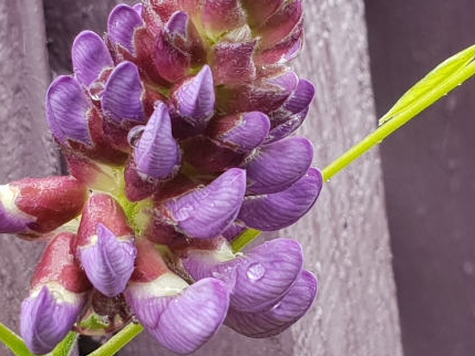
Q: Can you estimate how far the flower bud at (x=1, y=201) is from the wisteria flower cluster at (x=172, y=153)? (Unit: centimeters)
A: 2.4 cm
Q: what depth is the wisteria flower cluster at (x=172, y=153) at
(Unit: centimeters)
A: 13.1 cm
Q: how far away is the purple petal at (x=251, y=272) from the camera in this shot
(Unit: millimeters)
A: 134 mm
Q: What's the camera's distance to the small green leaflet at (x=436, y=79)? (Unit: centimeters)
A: 15.1 cm
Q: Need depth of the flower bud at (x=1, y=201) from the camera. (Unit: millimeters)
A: 139 mm
